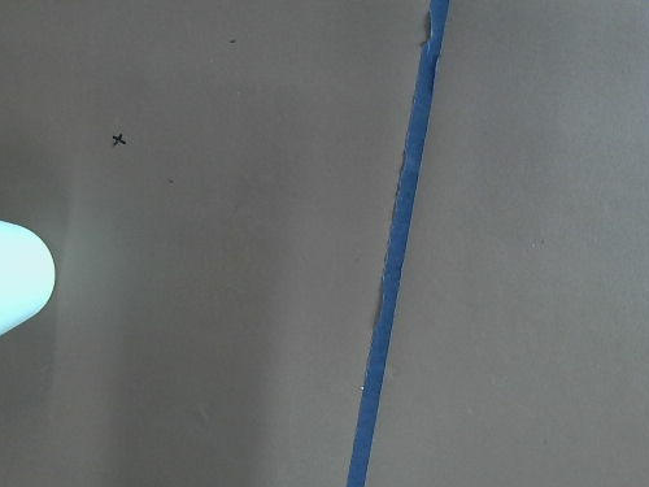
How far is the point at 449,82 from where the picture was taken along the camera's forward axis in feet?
1.091

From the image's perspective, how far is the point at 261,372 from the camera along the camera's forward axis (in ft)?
1.115

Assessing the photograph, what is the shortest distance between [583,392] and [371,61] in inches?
8.58

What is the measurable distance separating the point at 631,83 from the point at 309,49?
17.5 cm

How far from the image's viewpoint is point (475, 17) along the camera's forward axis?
0.331 meters

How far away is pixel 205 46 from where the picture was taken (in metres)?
0.335

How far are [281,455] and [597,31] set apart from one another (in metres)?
0.292

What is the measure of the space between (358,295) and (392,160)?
77mm

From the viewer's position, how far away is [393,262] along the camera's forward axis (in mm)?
336

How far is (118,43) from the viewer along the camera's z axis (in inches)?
13.25

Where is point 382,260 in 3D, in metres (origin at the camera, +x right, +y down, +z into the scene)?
(0.032, 0.010, 0.336)

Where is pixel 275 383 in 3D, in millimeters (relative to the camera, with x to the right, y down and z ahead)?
(-28, 80, 340)

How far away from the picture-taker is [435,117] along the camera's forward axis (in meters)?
0.333

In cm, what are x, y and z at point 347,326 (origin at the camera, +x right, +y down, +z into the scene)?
(1.3, 4.7, 33.8)

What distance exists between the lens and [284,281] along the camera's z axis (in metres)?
0.338

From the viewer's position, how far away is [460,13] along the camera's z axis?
331 mm

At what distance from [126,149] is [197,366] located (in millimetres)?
130

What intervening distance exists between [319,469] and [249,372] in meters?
0.069
